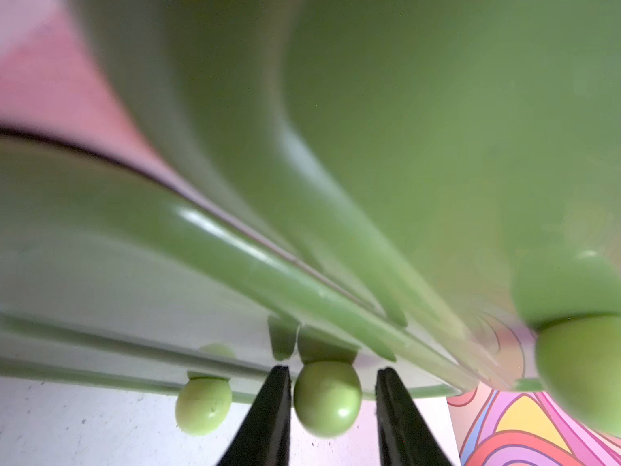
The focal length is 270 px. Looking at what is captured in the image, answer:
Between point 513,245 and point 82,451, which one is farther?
point 82,451

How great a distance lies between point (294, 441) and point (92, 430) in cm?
13.7

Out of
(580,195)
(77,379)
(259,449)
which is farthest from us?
(77,379)

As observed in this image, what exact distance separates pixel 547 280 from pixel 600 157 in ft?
0.083

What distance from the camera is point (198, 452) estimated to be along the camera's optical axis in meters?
0.166

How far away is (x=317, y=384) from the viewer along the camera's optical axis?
9.3 centimetres

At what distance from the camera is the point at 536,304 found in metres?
0.056

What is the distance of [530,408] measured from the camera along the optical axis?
1.602ft

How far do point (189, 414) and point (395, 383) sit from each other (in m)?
0.094

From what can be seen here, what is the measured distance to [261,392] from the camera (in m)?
0.082

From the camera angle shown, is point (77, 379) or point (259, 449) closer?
point (259, 449)

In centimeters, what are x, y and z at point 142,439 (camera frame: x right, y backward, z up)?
(-8.3, -15.0, -9.7)

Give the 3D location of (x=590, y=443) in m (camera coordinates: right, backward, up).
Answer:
(0.487, -0.422, -0.344)

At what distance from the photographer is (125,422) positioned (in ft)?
0.481

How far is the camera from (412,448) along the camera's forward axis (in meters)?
0.060

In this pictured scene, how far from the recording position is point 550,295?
0.171ft

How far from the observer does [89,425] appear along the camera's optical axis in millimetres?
137

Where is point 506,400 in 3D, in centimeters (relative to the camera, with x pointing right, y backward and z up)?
(40.2, -51.6, -32.1)

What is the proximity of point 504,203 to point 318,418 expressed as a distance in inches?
3.39

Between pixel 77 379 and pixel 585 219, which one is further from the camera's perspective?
pixel 77 379

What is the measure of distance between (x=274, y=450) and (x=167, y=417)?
0.119m

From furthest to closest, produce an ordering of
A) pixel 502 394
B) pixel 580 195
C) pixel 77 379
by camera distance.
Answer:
1. pixel 502 394
2. pixel 77 379
3. pixel 580 195
